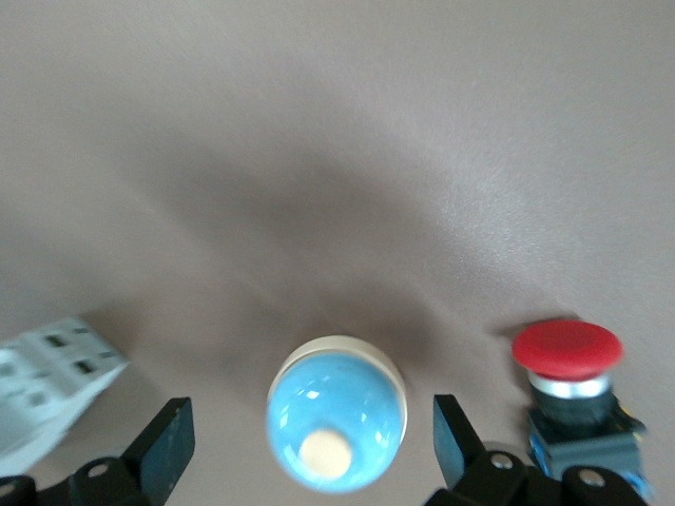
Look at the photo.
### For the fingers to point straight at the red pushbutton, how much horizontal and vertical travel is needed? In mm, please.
92 millimeters to the right, then 26 millimeters up

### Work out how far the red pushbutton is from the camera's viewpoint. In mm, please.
148 millimeters

